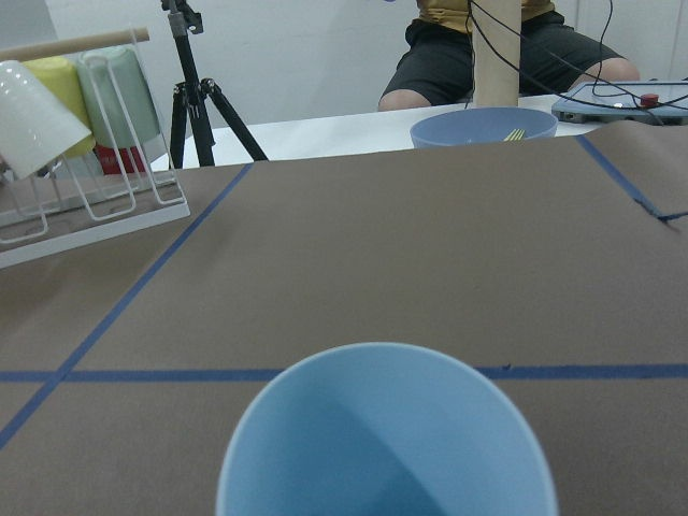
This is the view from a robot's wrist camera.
Please tell me the depth of the surface at (496,200) as seen from the camera.
=> ~451 millimeters
How far back from the surface at (185,418) is the surface at (160,277) along the optical axis?
=> ~142 millimeters
Which is at a greater distance from the camera, the surface at (402,159) or the surface at (456,300)?
=> the surface at (402,159)
Tell me how far into the scene the surface at (650,327) sits, measured from the camera.
=> ~276 millimeters
Estimate the distance from the camera to the surface at (565,63).
=> ~1216 millimeters
I need the actual distance from the surface at (650,327) to the surface at (402,159), not the on-screen one.
=> ~359 millimeters
Based on this photo, what's the distance between the surface at (456,300) and the surface at (160,277)?
=> ~235 millimeters
